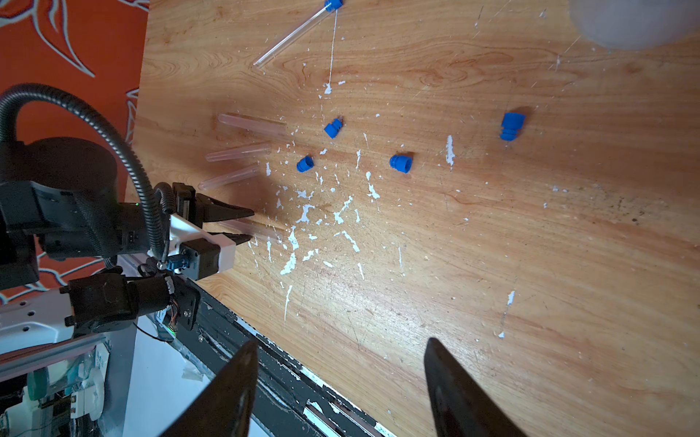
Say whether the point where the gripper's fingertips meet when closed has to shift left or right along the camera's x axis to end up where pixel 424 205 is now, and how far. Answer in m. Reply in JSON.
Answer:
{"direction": "right", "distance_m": 0.086}

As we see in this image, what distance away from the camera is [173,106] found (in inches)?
20.30

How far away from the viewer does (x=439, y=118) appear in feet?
0.837

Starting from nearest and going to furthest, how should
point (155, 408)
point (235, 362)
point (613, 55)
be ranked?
point (235, 362)
point (613, 55)
point (155, 408)

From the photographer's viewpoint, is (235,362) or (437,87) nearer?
(235,362)

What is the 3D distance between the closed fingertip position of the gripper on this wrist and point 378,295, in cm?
19.8

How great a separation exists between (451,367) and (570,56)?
26.2 centimetres

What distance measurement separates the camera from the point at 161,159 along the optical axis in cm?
53.8

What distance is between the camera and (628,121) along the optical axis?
0.188 meters

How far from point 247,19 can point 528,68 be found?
1.364 ft

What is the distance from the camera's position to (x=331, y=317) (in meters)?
0.315

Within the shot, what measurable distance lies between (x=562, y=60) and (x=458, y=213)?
5.72 inches

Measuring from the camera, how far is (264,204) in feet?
1.242

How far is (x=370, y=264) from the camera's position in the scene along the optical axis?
290mm

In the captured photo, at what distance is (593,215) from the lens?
196mm

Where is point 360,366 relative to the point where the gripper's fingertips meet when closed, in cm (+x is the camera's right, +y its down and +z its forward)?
(2.1, 12.2, 19.9)

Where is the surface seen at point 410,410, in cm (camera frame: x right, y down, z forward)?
(7.3, 19.9, 26.4)

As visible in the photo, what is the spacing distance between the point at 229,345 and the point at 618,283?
49.1 centimetres

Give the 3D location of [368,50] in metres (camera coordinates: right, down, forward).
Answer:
(0.031, -0.185, 0.297)

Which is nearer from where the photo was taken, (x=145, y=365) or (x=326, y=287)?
(x=326, y=287)

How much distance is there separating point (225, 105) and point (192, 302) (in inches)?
13.37

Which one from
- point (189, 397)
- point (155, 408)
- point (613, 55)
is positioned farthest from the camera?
point (155, 408)

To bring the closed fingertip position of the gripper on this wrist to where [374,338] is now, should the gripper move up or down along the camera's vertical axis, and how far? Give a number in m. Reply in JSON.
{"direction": "down", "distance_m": 0.086}

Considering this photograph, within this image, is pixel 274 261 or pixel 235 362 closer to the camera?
pixel 235 362

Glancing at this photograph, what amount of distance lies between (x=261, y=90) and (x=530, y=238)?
1.295 feet

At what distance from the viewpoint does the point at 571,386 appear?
201 millimetres

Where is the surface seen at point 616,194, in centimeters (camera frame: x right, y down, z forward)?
(21.3, -1.3, 19.0)
